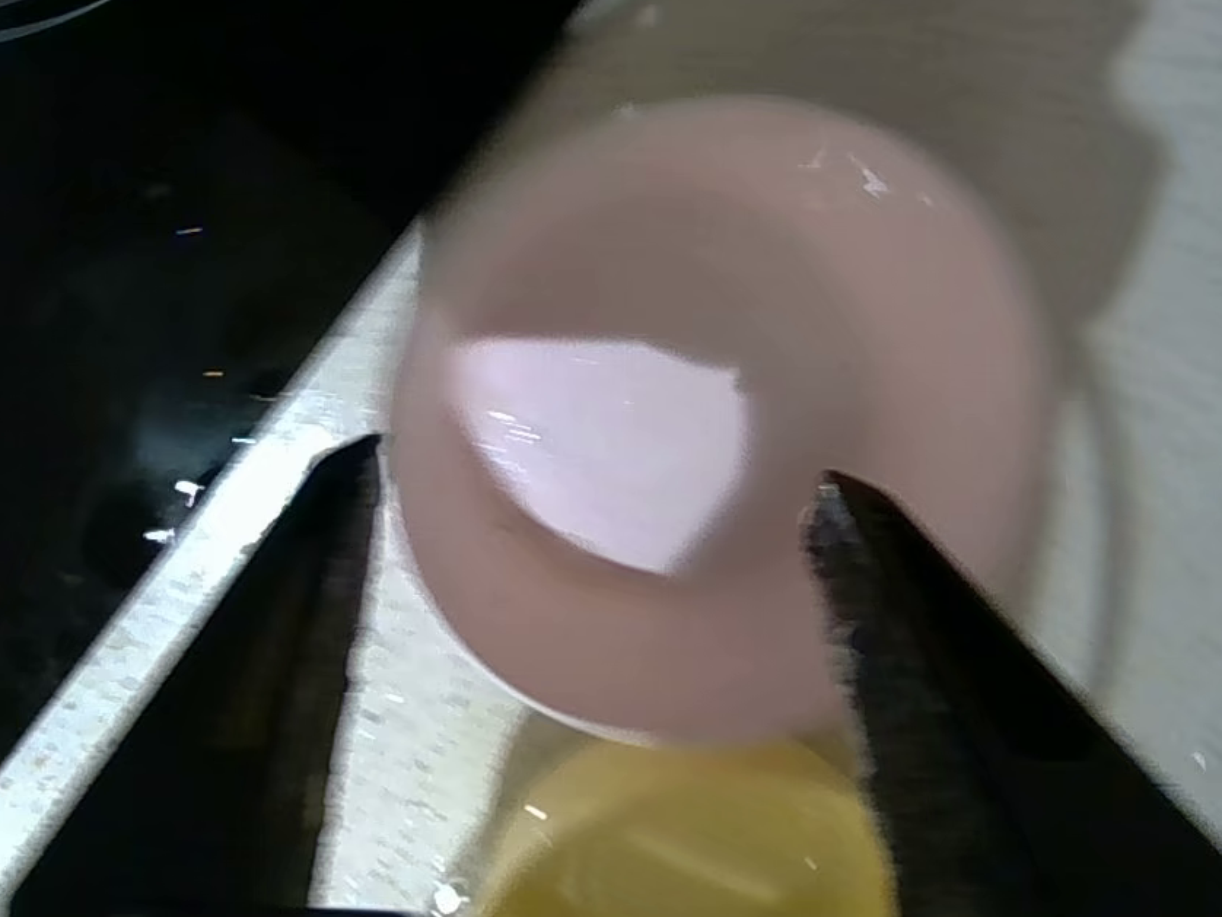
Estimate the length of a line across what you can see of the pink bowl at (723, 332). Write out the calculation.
True span ≈ 13.9 cm
Opposite edges: (702, 743), (736, 98)
Span in pixels = √((736 − 702)² + (743 − 98)²) = 646 px
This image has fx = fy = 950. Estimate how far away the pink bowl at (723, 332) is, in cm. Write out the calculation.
Depth = focal length × true span ÷ span in pixels = 950 × 13.9 ÷ 646 = 20.4 cm
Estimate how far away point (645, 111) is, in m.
0.20
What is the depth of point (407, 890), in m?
0.26
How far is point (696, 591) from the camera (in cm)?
23.1
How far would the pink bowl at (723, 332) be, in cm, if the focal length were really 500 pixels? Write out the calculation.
Depth = focal length × true span ÷ span in pixels = 500 × 13.9 ÷ 646 = 10.8 cm
